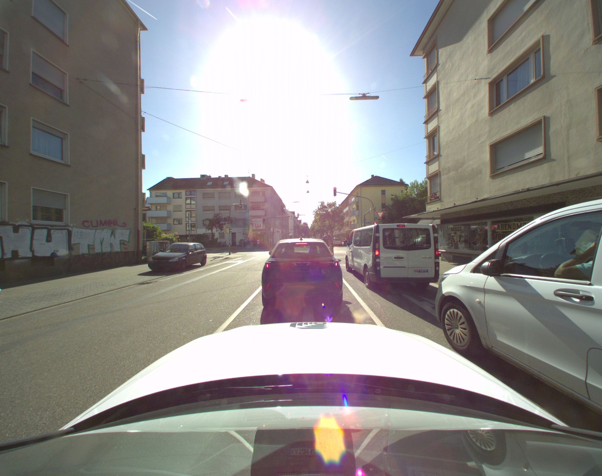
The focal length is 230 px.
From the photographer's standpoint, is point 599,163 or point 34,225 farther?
point 34,225

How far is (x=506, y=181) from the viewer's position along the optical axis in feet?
30.4

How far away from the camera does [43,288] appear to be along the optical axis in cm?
751

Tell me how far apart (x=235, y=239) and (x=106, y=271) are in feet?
131

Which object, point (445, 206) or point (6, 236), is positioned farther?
point (445, 206)

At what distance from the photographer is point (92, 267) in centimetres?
1143

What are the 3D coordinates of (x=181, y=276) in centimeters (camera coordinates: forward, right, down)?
(988, -543, 174)

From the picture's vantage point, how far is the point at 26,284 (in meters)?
7.96

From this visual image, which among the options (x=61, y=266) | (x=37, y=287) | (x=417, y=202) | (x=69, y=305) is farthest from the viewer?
(x=417, y=202)

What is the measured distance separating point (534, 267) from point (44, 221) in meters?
15.9

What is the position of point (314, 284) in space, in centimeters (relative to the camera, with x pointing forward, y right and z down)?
(455, 18, 95)

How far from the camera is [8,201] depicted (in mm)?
8263

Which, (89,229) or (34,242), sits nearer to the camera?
(34,242)

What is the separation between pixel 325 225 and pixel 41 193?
5367 cm

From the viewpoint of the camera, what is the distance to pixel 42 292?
6886 mm

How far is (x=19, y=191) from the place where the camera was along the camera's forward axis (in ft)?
28.1

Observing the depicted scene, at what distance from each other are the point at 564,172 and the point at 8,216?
757 inches

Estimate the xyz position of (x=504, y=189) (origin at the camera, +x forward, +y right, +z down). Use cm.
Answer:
(940, 830, -194)

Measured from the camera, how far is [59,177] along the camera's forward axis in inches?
391

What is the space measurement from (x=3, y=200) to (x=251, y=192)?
40.0 m

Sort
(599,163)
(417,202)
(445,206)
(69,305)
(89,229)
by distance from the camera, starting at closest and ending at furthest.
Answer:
(69,305) < (599,163) < (89,229) < (445,206) < (417,202)

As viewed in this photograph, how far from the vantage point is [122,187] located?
43.7 ft

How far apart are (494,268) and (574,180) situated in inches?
258
